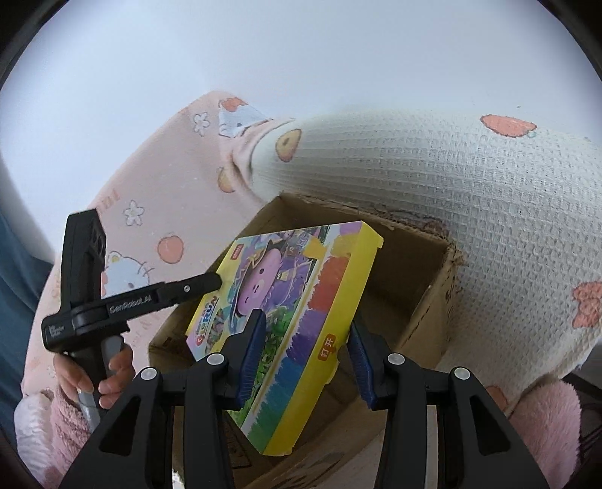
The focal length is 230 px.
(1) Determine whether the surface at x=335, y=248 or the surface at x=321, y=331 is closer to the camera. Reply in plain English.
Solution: Out of the surface at x=335, y=248 and the surface at x=321, y=331, closest to the camera is the surface at x=321, y=331.
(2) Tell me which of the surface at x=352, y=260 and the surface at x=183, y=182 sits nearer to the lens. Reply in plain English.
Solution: For the surface at x=352, y=260 versus the surface at x=183, y=182, closer to the camera is the surface at x=352, y=260.
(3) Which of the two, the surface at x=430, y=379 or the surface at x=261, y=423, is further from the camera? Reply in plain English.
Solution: Of the surface at x=430, y=379 and the surface at x=261, y=423, the more remote from the camera is the surface at x=261, y=423.
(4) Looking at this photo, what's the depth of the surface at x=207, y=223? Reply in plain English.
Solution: Measured from the camera, the surface at x=207, y=223 is 439 mm away.
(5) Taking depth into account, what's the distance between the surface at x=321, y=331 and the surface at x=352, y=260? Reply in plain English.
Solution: The distance of the surface at x=321, y=331 from the surface at x=352, y=260 is about 37 mm.
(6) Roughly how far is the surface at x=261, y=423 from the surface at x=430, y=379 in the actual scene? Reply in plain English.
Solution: The estimated distance from the surface at x=430, y=379 to the surface at x=261, y=423 is 84 mm.
